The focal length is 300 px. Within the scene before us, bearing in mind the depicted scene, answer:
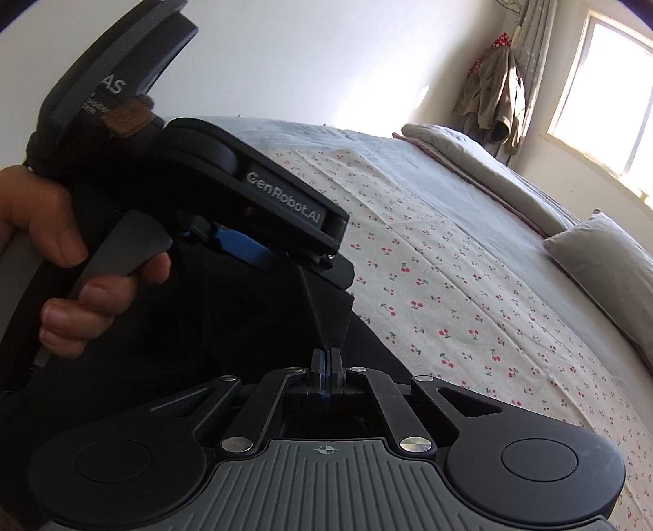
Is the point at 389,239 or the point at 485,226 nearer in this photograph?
the point at 389,239

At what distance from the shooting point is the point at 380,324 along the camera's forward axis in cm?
28.6

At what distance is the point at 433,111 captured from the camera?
189.3 centimetres

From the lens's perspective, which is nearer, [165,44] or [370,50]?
[165,44]

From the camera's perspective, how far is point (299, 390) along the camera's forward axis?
0.302ft

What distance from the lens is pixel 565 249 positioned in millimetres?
608

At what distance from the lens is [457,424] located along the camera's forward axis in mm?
62

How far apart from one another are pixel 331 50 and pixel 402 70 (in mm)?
550

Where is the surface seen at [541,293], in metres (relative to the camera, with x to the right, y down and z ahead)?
(0.390, 0.019, 0.459)

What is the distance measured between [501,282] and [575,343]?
17.2 centimetres

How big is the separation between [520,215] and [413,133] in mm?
579

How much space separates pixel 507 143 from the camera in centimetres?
178.1

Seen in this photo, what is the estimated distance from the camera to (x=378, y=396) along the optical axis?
7.8 centimetres

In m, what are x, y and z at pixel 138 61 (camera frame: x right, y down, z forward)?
(-0.071, -0.083, 0.075)

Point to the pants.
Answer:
(327, 323)

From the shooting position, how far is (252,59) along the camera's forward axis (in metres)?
1.098

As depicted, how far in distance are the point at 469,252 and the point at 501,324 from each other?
0.573ft

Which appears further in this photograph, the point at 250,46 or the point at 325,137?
the point at 250,46
